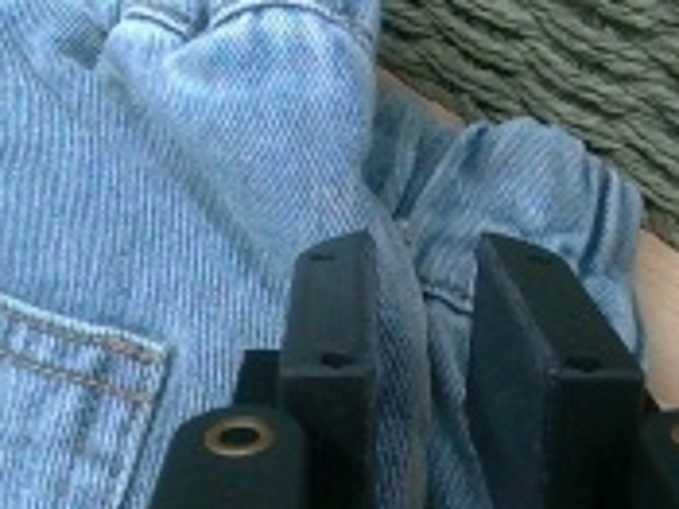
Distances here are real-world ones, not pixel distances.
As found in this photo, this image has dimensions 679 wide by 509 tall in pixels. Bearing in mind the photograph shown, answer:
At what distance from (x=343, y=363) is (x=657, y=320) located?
0.117 m

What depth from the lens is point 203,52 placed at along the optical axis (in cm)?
11.6

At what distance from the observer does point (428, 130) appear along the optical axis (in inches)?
6.96

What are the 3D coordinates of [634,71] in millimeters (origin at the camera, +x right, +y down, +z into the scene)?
(56, -35, 161)

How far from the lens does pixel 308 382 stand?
0.073 m

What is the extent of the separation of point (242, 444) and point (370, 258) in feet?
0.102

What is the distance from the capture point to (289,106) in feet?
0.361

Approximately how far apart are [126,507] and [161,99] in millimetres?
55

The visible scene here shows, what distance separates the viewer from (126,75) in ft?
0.423

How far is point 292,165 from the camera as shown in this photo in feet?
0.356

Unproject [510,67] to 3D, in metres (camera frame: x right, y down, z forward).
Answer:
(0.037, -0.040, 0.183)

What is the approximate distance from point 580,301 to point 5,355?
7.4 cm

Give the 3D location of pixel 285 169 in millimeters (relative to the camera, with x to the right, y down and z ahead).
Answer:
(-7, -11, 109)

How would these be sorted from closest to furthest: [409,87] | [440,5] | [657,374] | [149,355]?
[149,355]
[657,374]
[440,5]
[409,87]

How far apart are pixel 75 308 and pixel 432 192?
0.243ft

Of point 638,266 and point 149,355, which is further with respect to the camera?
point 638,266

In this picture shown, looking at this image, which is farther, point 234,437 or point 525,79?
point 525,79

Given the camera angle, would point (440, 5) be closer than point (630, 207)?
No

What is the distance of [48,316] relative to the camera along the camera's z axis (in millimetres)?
114

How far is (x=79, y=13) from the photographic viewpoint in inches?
6.08

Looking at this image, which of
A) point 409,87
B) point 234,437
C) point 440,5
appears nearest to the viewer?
point 234,437

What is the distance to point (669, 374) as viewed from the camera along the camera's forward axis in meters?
0.165
